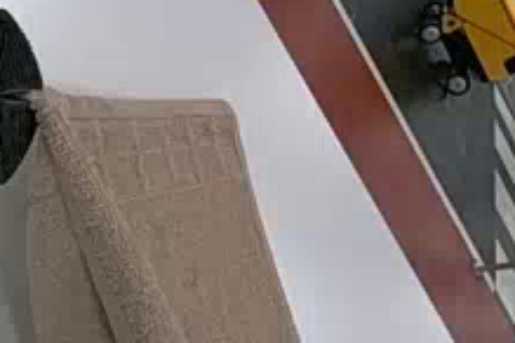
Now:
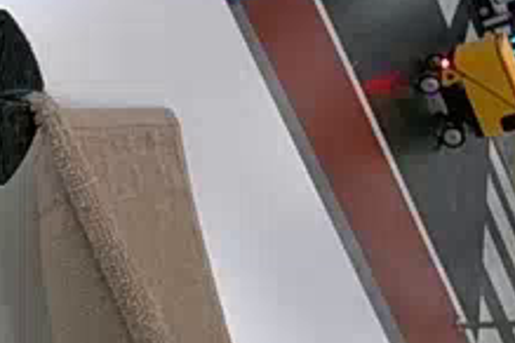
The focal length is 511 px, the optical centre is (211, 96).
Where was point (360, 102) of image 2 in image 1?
[363, 55]
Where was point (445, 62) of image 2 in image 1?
[445, 9]
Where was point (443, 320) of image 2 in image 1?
[460, 265]
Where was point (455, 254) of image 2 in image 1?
[466, 200]
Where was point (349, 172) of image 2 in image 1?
[356, 127]
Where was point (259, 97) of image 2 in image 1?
[263, 29]
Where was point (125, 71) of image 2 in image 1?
[113, 0]
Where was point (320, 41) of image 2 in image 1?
out of view
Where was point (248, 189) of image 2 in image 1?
[259, 125]
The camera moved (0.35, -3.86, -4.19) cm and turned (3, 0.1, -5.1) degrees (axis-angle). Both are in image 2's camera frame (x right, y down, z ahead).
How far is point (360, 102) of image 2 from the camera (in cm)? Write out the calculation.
Match in image 1: (363, 55)
Lens distortion: small
With the camera's turn undone = (363, 55) rotated by (-3, -0.1, 5.1) degrees = (364, 95)
Shift in y = 95 − 102 = -7 px, too small to triangulate
Estimated depth ≈ 328.6 cm
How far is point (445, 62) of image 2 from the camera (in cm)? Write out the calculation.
Match in image 1: (445, 9)
Lens distortion: small
With the camera's turn undone = (445, 9) rotated by (-3, -0.1, 5.1) degrees = (448, 57)
Shift in y = 57 − 62 = -5 px, too small to triangulate
Estimated depth ≈ 412.6 cm
